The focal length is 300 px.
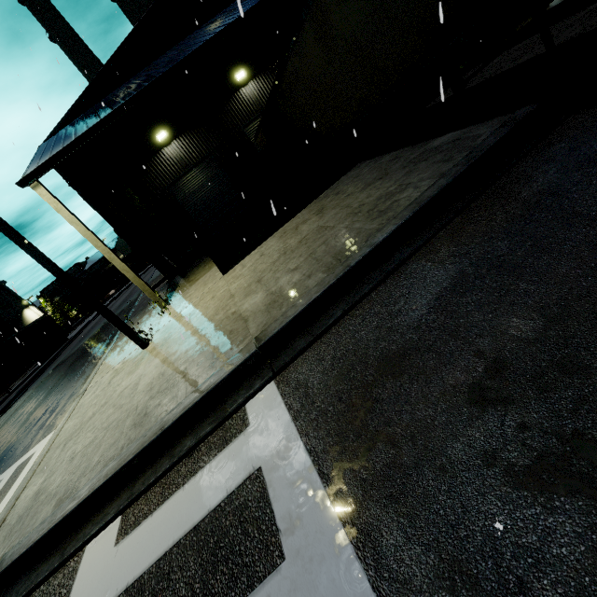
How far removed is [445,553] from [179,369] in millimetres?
4598

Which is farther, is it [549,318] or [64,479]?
[64,479]

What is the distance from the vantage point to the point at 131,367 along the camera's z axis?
24.0ft

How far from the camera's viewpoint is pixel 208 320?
20.9 feet

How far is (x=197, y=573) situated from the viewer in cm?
234

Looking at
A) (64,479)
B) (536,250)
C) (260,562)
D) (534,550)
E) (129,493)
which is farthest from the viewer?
(64,479)

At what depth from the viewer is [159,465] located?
12.1 ft

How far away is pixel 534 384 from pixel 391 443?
1007 mm

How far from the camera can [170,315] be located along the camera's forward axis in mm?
9180

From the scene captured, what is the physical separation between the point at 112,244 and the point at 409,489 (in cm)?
8773

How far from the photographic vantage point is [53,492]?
14.7ft

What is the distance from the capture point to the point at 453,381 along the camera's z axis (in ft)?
7.37

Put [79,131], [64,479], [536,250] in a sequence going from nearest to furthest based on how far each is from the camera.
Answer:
[536,250], [64,479], [79,131]

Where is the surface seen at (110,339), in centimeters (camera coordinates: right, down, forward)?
(-973, 210, 1545)

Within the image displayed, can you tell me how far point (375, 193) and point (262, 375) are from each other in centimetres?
426

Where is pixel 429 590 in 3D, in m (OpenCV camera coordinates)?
(0.66, 1.46, 1.49)

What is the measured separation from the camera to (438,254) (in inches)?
141

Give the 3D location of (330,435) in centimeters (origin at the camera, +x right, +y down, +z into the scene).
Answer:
(28, 117, 256)

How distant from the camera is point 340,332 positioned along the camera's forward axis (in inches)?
142

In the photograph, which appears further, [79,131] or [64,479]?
[79,131]

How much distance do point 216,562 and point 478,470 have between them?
2.06 m

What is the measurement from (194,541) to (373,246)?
12.4ft

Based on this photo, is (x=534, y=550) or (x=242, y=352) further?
(x=242, y=352)
